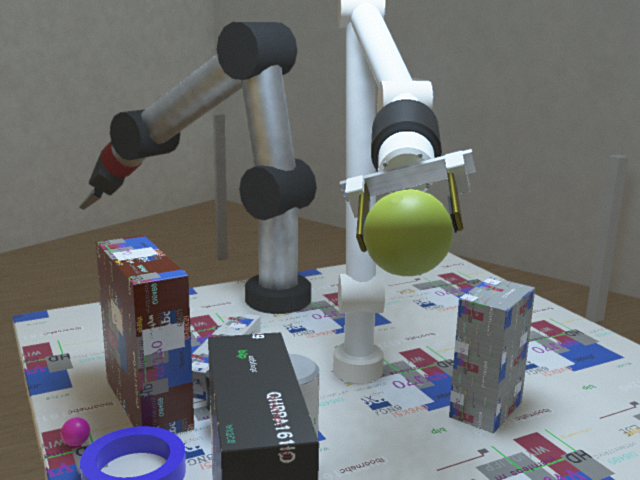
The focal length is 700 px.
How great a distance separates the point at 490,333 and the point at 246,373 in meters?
0.372

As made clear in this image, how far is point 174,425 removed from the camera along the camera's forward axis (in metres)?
0.813

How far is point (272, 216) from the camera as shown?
110.3 cm

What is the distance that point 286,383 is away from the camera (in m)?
0.514

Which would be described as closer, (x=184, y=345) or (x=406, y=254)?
(x=406, y=254)

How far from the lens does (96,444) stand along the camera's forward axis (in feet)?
2.478

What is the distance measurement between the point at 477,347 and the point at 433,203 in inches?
12.21

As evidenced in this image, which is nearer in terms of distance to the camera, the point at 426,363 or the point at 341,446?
the point at 341,446

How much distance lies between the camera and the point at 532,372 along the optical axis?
0.979 meters

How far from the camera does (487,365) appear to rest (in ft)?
2.673

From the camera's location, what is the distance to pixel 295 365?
727 mm

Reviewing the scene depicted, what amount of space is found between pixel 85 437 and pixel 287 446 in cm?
43.0

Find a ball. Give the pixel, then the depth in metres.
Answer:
[75, 431], 0.778 metres

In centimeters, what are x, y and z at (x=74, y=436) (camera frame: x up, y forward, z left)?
(-21.7, 77.7, 27.1)

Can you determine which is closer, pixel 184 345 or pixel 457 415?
pixel 184 345

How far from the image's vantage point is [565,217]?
379.0cm

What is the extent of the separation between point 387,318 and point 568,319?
0.298m

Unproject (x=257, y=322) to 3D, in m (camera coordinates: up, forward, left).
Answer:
(-0.122, 1.039, 0.092)
